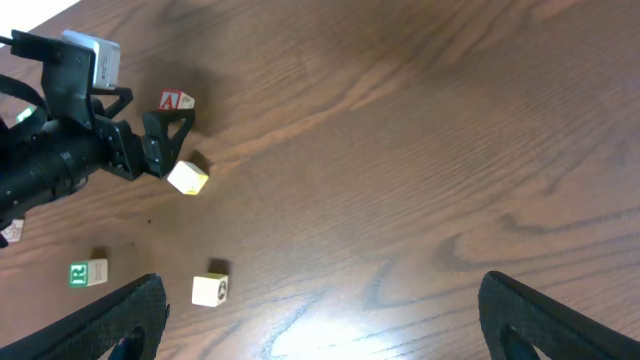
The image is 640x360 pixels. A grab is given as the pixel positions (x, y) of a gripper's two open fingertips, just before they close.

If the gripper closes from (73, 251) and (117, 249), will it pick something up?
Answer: No

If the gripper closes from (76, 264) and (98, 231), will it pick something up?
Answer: No

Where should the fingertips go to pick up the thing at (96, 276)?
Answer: [[85, 288], [103, 251]]

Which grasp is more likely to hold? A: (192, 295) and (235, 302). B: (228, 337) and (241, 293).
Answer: A

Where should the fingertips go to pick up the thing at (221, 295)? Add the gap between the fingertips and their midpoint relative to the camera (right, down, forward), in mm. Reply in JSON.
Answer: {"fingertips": [[197, 272], [234, 302]], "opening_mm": 60, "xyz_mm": [-123, 132, 392]}

